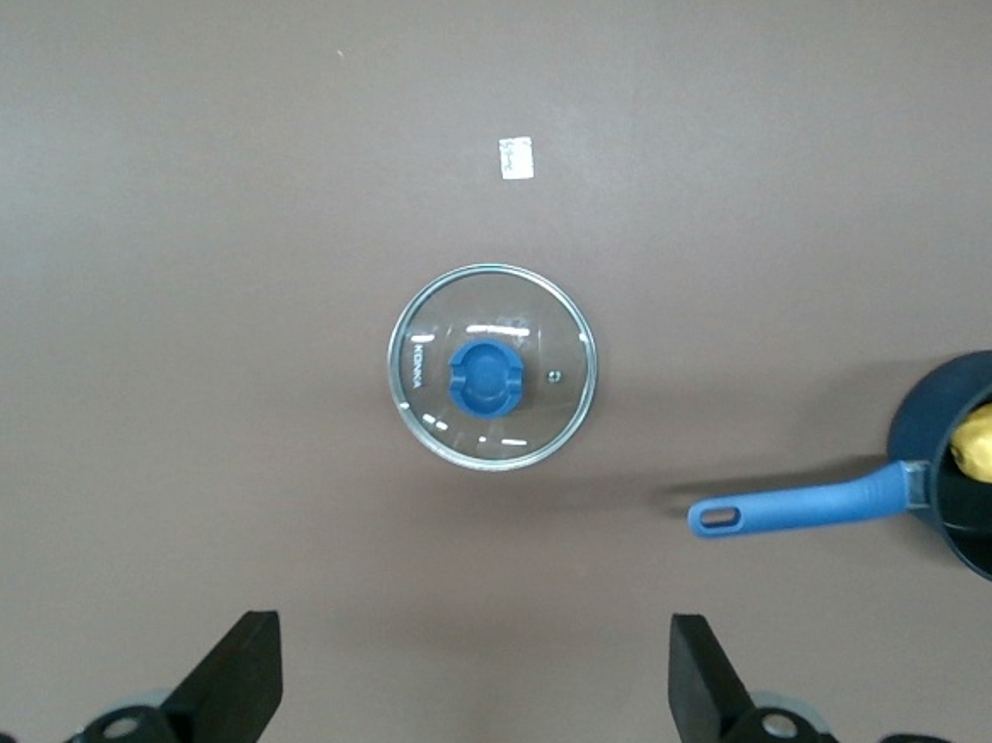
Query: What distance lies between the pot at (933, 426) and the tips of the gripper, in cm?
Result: 43.5
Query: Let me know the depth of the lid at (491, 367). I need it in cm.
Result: 49.7
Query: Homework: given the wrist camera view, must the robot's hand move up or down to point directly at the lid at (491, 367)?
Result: up
